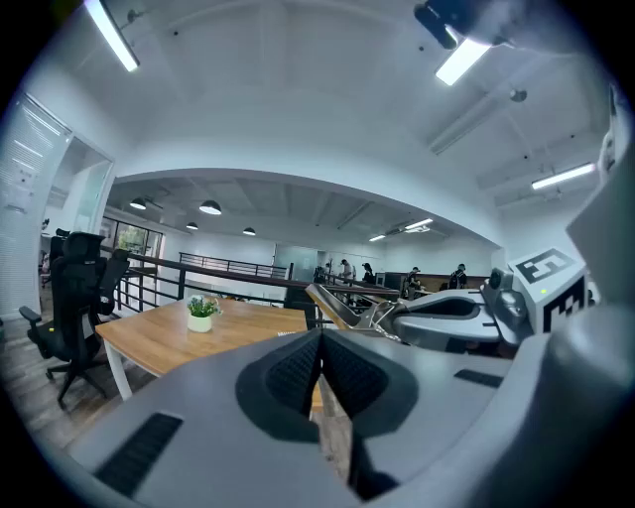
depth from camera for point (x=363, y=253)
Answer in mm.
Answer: ~5798 millimetres
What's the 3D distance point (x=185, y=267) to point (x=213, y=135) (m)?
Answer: ~1.747 metres
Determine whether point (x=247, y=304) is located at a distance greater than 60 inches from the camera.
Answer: no
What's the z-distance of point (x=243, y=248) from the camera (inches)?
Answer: ~232.9 inches
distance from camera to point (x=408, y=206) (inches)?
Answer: ~69.8 inches
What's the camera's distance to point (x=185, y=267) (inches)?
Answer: ~53.2 inches
